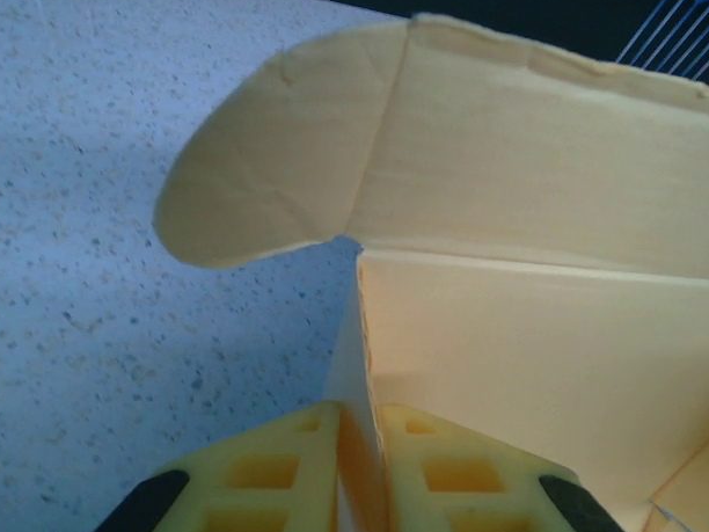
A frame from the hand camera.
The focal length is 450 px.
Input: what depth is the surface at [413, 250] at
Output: 9.4 centimeters
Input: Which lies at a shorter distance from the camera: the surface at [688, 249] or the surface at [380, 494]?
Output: the surface at [380, 494]
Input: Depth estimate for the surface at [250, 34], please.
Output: 33.4 centimeters
